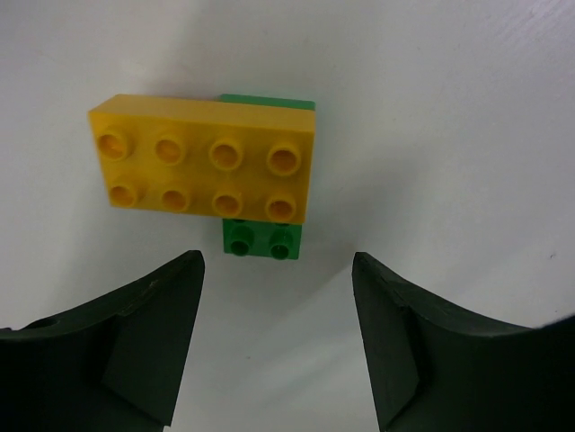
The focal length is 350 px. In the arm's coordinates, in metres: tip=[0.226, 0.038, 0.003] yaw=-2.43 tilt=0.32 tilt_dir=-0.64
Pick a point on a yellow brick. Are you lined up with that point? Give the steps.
Yellow brick: pixel (210, 157)
Spot straight below the gripper: (276, 259)
Gap right in the image ≈ -0.014 m
Gap up in the image ≈ 0.057 m
Image right, in the arm's axes = (cos(yaw), sin(yaw)) = (cos(-2.43), sin(-2.43)) = (-0.757, -0.653)
Image up, in the arm's axes = (-sin(yaw), cos(yaw)) = (0.653, -0.757)
Move = gap right * image right + gap up * image up = -0.014 * (-0.757, -0.653) + 0.057 * (0.653, -0.757) = (0.048, -0.034) m
Target = tip + move = (0.226, 0.038) + (0.048, -0.034) = (0.274, 0.004) m
Distance to move = sqrt(0.048^2 + (-0.034)^2) = 0.059 m
Lined up (within 0.02 m)? 0.059 >= 0.02, so no
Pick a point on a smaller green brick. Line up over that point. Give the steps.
Smaller green brick: pixel (246, 238)
Spot straight below the gripper: (276, 259)
Gap right in the image ≈ -0.011 m
Gap up in the image ≈ 0.015 m
Image right, in the arm's axes = (cos(yaw), sin(yaw)) = (cos(-2.43), sin(-2.43)) = (-0.757, -0.653)
Image up, in the arm's axes = (-sin(yaw), cos(yaw)) = (0.653, -0.757)
Move = gap right * image right + gap up * image up = -0.011 * (-0.757, -0.653) + 0.015 * (0.653, -0.757) = (0.018, -0.004) m
Target = tip + move = (0.226, 0.038) + (0.018, -0.004) = (0.244, 0.034) m
Distance to move = sqrt(0.018^2 + (-0.004)^2) = 0.018 m
Lined up to begin with (within 0.02 m)? 0.018 < 0.02, so yes
